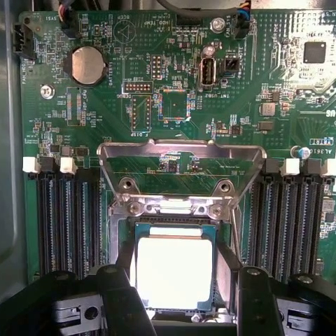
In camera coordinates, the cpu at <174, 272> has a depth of 5.9 in.
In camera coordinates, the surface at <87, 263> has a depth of 6.4 in.
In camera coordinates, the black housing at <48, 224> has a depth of 6.2 in.
